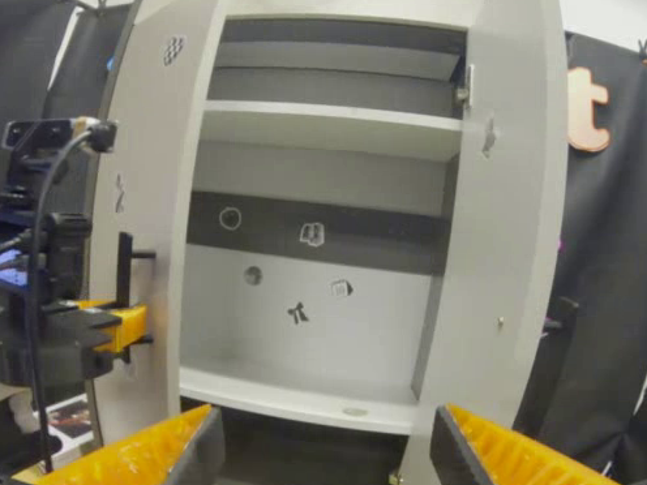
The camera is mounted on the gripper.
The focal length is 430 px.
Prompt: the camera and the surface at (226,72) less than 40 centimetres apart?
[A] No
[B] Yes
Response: A

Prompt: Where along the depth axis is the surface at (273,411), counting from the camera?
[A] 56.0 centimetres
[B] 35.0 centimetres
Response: A

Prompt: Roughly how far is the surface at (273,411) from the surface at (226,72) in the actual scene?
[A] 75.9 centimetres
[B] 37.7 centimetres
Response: A

